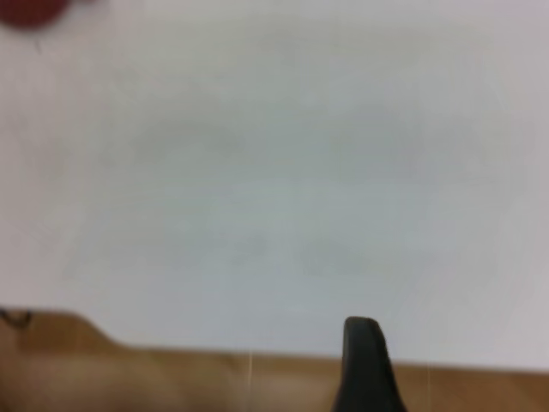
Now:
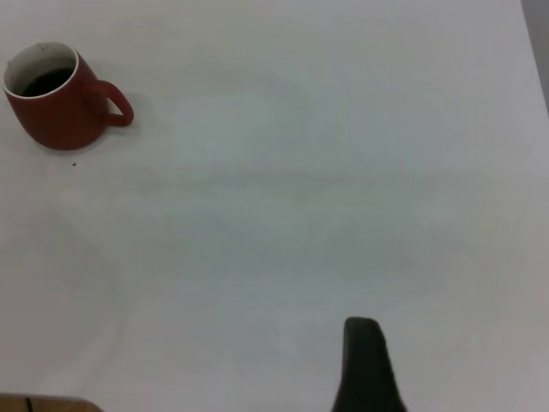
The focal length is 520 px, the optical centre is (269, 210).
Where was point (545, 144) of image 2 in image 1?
out of view
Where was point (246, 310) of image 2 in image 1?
[245, 225]
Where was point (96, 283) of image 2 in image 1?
[85, 195]
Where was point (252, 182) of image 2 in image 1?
[250, 84]
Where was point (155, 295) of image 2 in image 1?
[149, 209]
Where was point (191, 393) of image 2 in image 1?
[189, 308]
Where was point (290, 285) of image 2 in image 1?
[291, 199]
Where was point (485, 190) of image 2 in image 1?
[507, 94]
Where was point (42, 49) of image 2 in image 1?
out of view
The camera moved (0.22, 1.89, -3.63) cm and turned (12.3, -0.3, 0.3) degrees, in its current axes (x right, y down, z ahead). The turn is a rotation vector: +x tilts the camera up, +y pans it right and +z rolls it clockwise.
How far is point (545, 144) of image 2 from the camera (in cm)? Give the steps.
In image 1: out of view, so can't triangulate
Depth ≈ 56.4 cm
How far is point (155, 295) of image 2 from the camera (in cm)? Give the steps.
In image 1: (149, 209)
Lens distortion: small
With the camera's turn undone = (149, 209) rotated by (-12.3, 0.3, -0.3) degrees = (149, 323)
Parallax in y = 323 − 295 = 28 px
Pixels from centre = 323 − 210 = 113 px
Depth = (focal length × move down − pixels from centre × move ahead) ÷ parallax = (520 × 1.89 − 113 × (-3.63)) ÷ 28 = (982.8 − (-410.19)) ÷ 28 = 1392.99 ÷ 28 = 49.7 cm
